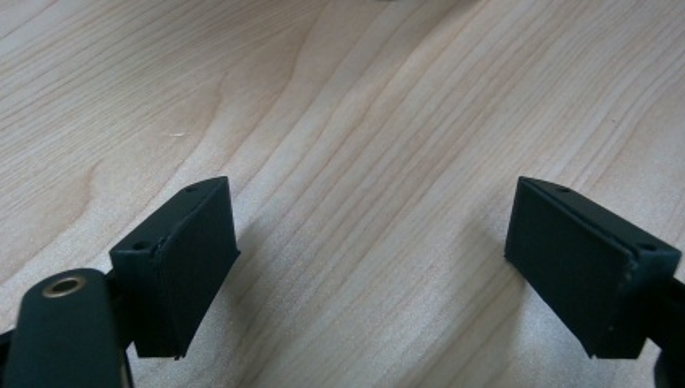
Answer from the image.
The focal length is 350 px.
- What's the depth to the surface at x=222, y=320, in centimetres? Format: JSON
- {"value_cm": 9.5}
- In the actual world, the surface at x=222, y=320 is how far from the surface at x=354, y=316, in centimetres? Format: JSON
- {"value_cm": 3.6}
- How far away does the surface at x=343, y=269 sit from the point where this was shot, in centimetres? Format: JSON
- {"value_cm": 10.1}
